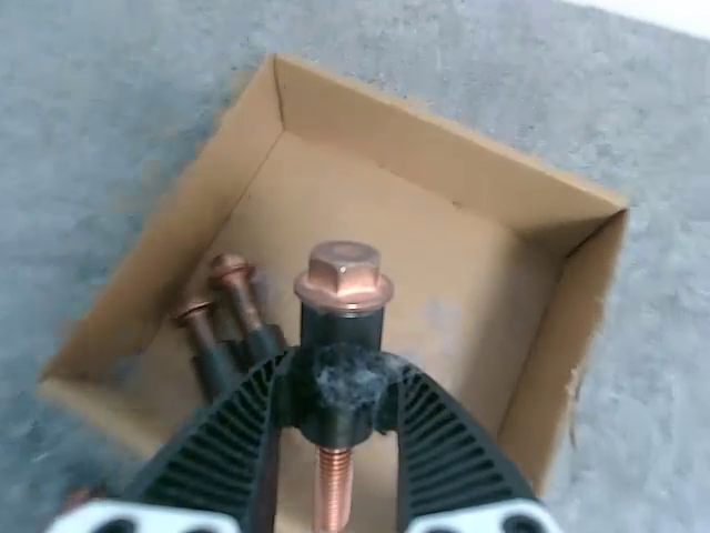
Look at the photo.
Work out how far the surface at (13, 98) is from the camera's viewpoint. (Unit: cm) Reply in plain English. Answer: Measured from the camera, the surface at (13, 98) is 24.7 cm away.
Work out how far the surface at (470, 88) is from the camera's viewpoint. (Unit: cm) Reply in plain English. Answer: Measured from the camera, the surface at (470, 88) is 26.2 cm away.
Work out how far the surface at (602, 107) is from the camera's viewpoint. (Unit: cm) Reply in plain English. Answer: Measured from the camera, the surface at (602, 107) is 26.1 cm away.
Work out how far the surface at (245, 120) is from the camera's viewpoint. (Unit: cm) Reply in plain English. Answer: Measured from the camera, the surface at (245, 120) is 20.4 cm away.
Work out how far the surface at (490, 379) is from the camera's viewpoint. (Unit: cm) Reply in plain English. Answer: Measured from the camera, the surface at (490, 379) is 21.1 cm away.
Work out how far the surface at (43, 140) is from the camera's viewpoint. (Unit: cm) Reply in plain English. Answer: Measured from the camera, the surface at (43, 140) is 24.0 cm away.
